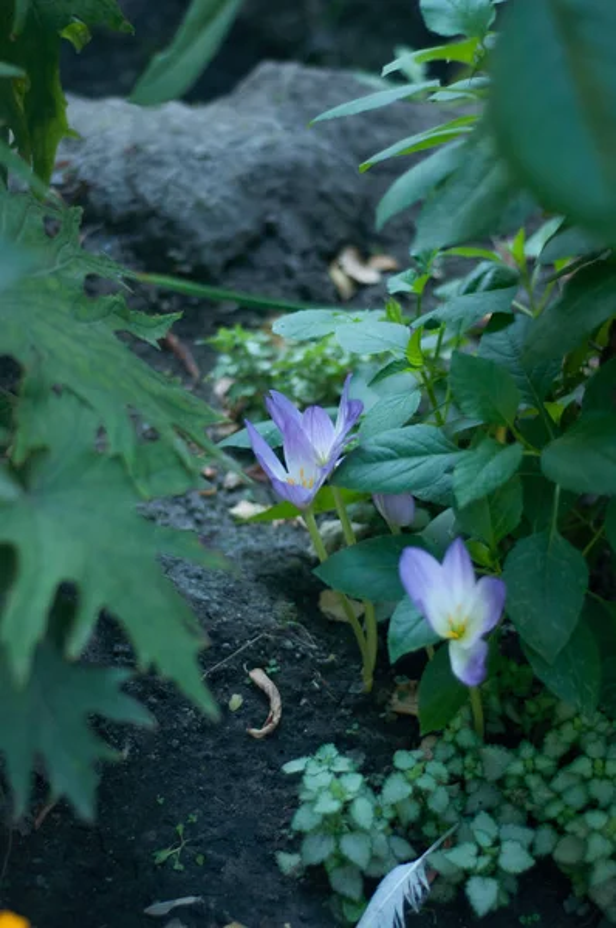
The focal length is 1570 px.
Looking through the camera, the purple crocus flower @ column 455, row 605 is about 0.774 m away.
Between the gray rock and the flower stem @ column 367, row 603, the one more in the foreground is the flower stem.
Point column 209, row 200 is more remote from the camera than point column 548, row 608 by 0.494 m.
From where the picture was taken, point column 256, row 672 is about 0.910 m away.
